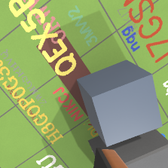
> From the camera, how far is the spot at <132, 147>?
18.1cm.
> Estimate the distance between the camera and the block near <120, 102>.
16.3cm.
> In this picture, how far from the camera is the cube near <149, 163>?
17.3cm.
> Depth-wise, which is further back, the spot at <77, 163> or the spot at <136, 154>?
The spot at <77, 163>.
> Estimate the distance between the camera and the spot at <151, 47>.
19.5cm.
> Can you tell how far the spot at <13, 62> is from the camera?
17.3cm.
